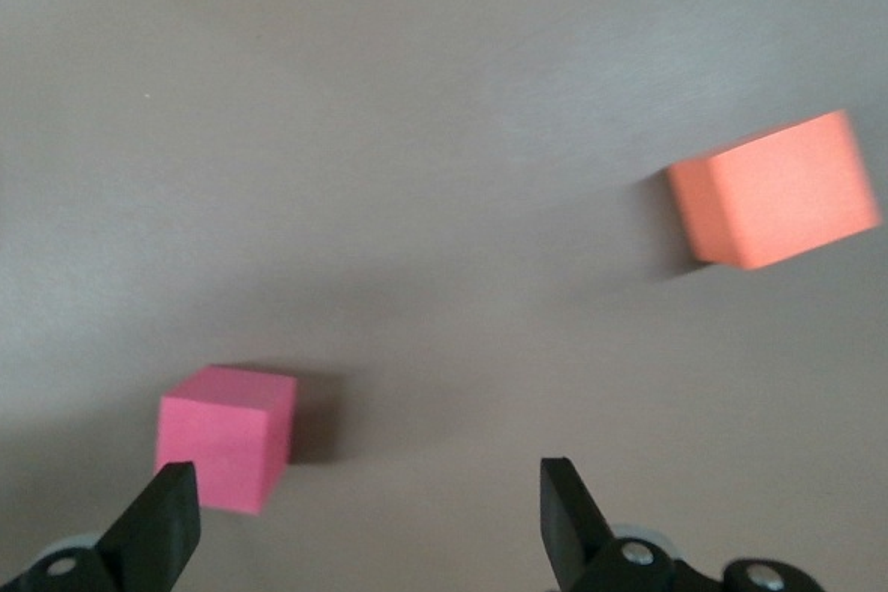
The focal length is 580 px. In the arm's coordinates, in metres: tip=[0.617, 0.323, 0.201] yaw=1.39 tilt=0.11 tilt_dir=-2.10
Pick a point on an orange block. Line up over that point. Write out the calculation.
Orange block: at (786, 192)
Where the gripper would land: (422, 326)
Error right in the picture ≈ 0.182 m
Error up in the picture ≈ 0.078 m
Picture right, in the arm's axes = (cos(yaw), sin(yaw)) = (cos(1.39), sin(1.39)) = (0.180, 0.984)
Picture up, in the arm's axes = (-sin(yaw), cos(yaw)) = (-0.984, 0.180)
Move = error right · picture right + error up · picture up = 0.182 · (0.180, 0.984) + 0.078 · (-0.984, 0.180) = (-0.044, 0.193) m
Target = tip + move = (0.617, 0.323) + (-0.044, 0.193) = (0.573, 0.516) m
Length of the move = √((-0.044)² + 0.193²) = 0.198 m
Lined up before moving (within 0.02 m)? 0.198 ≥ 0.02, so no
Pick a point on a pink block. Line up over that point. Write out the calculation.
Pink block: at (228, 418)
Where the gripper would land: (422, 326)
Error right in the picture ≈ -0.102 m
Error up in the picture ≈ -0.038 m
Picture right, in the arm's axes = (cos(yaw), sin(yaw)) = (cos(1.39), sin(1.39)) = (0.180, 0.984)
Picture up, in the arm's axes = (-sin(yaw), cos(yaw)) = (-0.984, 0.180)
Move = error right · picture right + error up · picture up = -0.102 · (0.180, 0.984) + (-0.038) · (-0.984, 0.180) = (0.019, -0.107) m
Target = tip + move = (0.617, 0.323) + (0.019, -0.107) = (0.636, 0.216) m
Length of the move = √(0.019² + (-0.107)²) = 0.109 m
Lined up before moving (within 0.02 m)? 0.109 ≥ 0.02, so no
